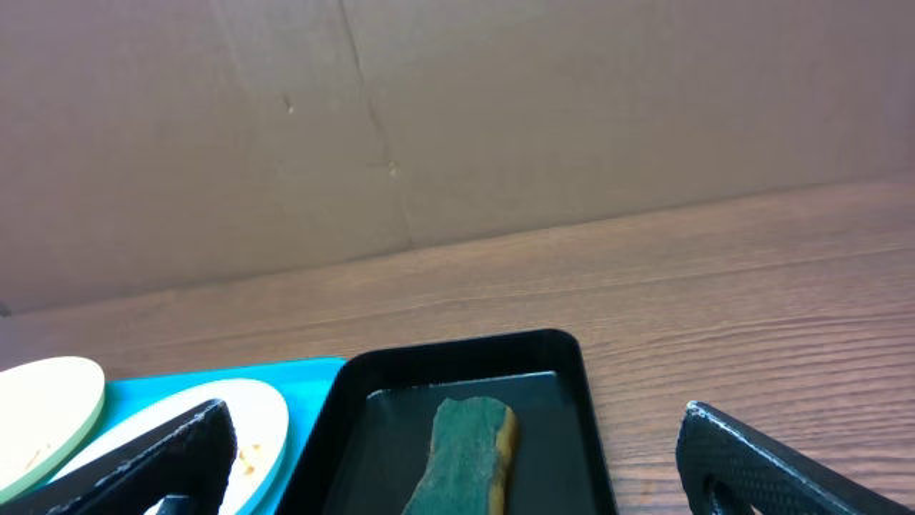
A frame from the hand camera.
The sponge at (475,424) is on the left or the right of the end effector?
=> Right for the sponge at (475,424).
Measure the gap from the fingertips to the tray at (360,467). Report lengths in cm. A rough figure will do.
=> Close to 26 cm.
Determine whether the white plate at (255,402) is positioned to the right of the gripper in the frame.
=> no
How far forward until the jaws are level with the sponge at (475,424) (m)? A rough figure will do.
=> 0.15 m.
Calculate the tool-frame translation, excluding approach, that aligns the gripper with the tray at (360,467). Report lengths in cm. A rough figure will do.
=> In gripper coordinates, pointing the fingers straight at the tray at (360,467) calls for a shift of 7 cm to the left and 20 cm down.
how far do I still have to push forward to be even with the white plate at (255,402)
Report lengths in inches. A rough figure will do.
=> Something like 9 in.
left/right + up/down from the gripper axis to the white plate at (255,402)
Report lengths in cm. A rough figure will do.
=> Go 17 cm to the left and 20 cm down.
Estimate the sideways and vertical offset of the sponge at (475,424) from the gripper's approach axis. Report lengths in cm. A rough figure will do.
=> The in-plane displacement from the gripper axis to the sponge at (475,424) amounts to 1 cm to the right and 15 cm down.
